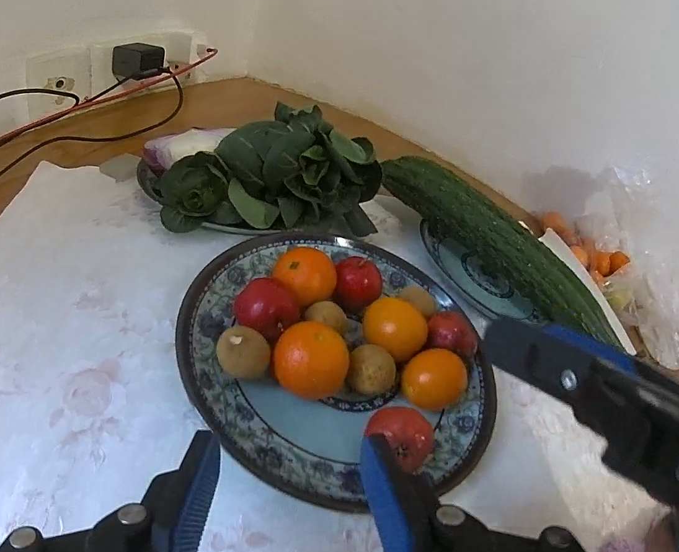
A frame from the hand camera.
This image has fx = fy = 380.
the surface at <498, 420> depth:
20.7 cm
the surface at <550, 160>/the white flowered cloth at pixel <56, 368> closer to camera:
The white flowered cloth at pixel <56, 368>
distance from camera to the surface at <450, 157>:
56.6 cm
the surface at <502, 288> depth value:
31.6 cm
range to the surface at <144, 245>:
22.3 cm
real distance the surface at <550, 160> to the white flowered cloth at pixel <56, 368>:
60.8 cm
